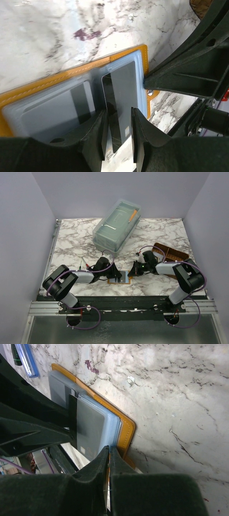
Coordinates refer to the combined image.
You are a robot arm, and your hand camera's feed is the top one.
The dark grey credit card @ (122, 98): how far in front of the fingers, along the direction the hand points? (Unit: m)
about 0.014 m
